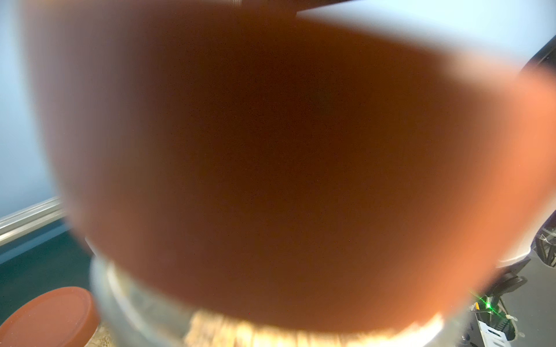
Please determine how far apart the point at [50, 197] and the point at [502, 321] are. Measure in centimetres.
About 84.6 cm.

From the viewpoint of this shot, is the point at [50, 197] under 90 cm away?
yes

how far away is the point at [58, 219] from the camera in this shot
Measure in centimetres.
Estimated at 37.9 cm.

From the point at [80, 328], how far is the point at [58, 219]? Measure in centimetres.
~30.1 cm

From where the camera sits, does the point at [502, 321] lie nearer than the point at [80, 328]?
no

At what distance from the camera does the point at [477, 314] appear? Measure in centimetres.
Close to 34.2 cm.

